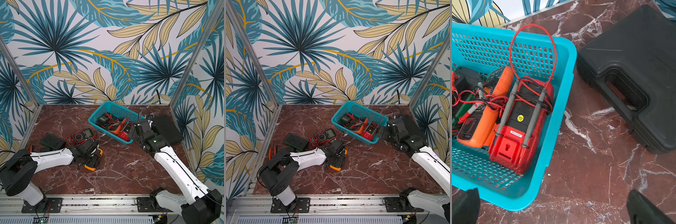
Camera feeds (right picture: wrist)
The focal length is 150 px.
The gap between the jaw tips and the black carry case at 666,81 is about 0.277 m.
